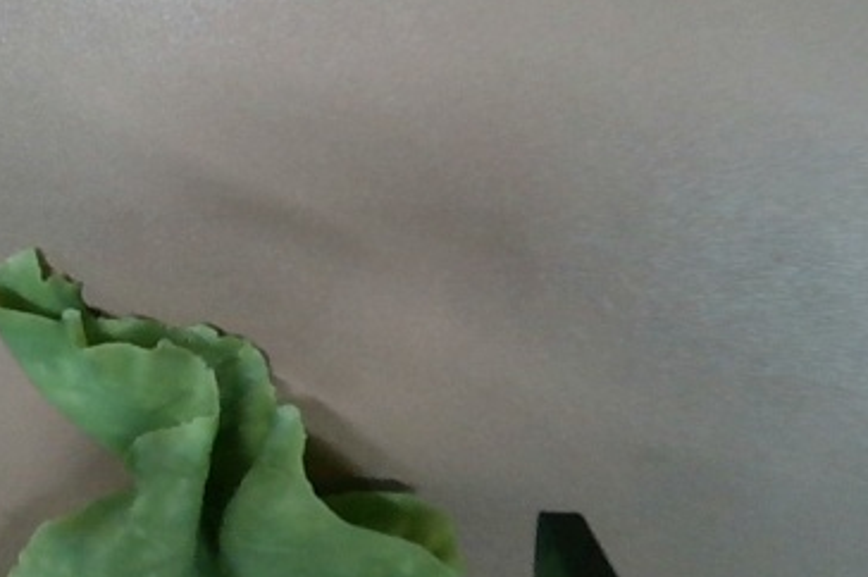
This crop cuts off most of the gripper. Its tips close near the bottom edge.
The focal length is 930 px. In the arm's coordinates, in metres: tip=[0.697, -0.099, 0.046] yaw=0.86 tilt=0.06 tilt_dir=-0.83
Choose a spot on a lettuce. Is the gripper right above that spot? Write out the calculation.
Lettuce: at (196, 542)
Where the gripper would land: (272, 494)
Error right in the picture ≈ -0.018 m
Error up in the picture ≈ -0.017 m
Picture right, in the arm's axes = (cos(yaw), sin(yaw)) = (cos(0.86), sin(0.86)) = (0.652, 0.758)
Picture up, in the arm's axes = (-sin(yaw), cos(yaw)) = (-0.758, 0.652)
Move = error right · picture right + error up · picture up = -0.018 · (0.652, 0.758) + (-0.017) · (-0.758, 0.652) = (0.001, -0.025) m
Target = tip + move = (0.697, -0.099) + (0.001, -0.025) = (0.698, -0.124) m
Length of the move = √(0.001² + (-0.025)²) = 0.025 m
Lined up (within 0.02 m)? 0.025 ≥ 0.02, so no
